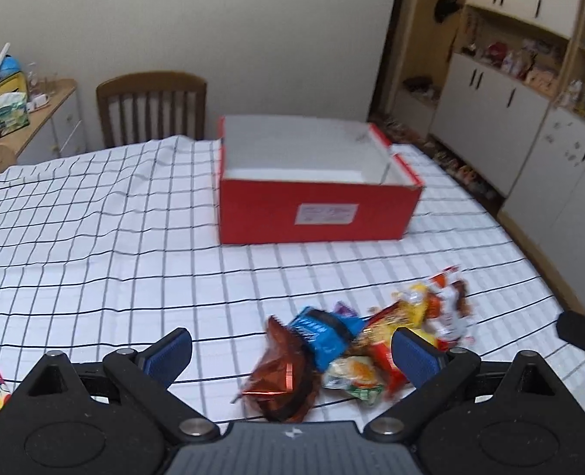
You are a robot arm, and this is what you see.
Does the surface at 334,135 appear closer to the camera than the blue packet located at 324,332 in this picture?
no
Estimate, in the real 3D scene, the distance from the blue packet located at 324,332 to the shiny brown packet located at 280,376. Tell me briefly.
Looks like 2.6 inches.
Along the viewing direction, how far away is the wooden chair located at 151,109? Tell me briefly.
43.5 inches.
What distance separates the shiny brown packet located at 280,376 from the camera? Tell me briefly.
About 9.8 inches from the camera.
